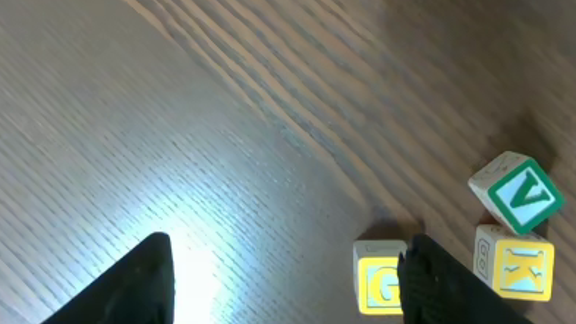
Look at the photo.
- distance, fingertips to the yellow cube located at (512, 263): 7.8 inches
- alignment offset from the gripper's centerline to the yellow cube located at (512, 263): 4.7 inches right and 4.5 inches down
